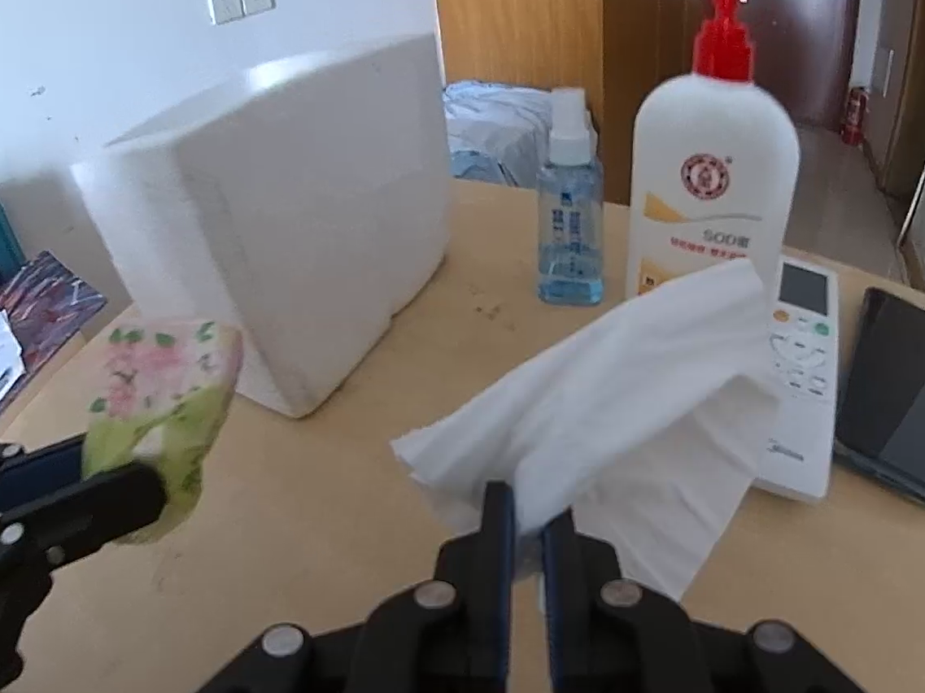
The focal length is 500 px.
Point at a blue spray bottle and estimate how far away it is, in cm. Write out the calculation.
Position in the image: (569, 223)
Endpoints: (538, 197), (603, 197)
Apparent span = 603 − 538 = 65 px
Physical span ≈ 3.6 cm
Depth = focal length × physical span / apparent span = 500 × 3.6 / 65 = 27.7 cm
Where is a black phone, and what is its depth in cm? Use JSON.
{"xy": [899, 385], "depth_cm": 22.3}
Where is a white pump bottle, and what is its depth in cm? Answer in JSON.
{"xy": [712, 182], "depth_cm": 20.3}
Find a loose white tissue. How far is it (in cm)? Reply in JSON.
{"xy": [622, 385], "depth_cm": 11.7}
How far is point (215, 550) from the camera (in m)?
0.194
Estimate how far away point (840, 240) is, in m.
1.789
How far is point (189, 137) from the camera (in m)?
0.138
